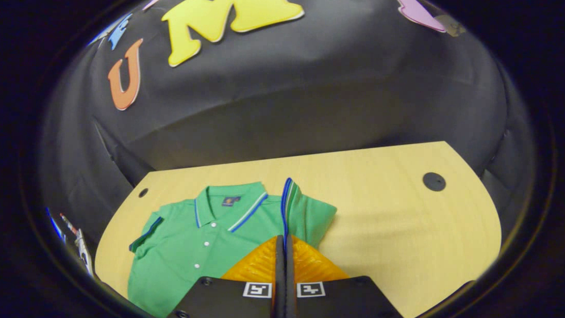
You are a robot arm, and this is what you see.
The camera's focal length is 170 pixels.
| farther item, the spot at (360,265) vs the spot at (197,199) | the spot at (197,199) |
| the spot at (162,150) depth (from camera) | 472 mm |
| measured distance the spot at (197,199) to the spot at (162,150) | 295 mm |
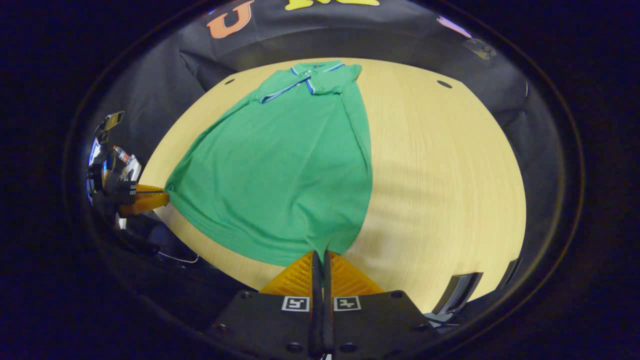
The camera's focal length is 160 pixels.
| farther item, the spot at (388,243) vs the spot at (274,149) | the spot at (274,149) |
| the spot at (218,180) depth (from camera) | 221 mm |
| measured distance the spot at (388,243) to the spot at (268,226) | 138 mm |
